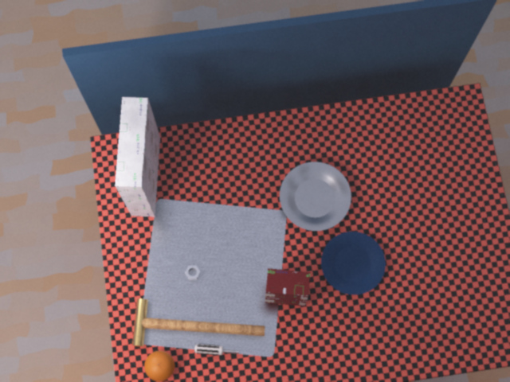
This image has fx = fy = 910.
### Depth estimate for the plate near (353, 263), please. Tell me briefly.
I'd say 2.21 metres.

### Need depth of the box near (138, 157) from the camera. Tell me briefly.
2.00 metres.

### In three-dimensional space, how far apart are the plate near (353, 263) and the spot at (252, 335)? Tell me briefly.
Around 0.30 metres.

### Could you check if the screwdriver near (212, 349) is closer to the camera than 4.6 metres? Reply YES or NO.
YES

### Not the pixel distance, the real one: how far is the spot at (342, 252) from the spot at (190, 70)? Tell me briefly.
Close to 0.59 metres.

### Estimate the real-world distance between the screwdriver near (212, 349) and the box near (138, 157). Tell me briefly.
approx 0.49 metres

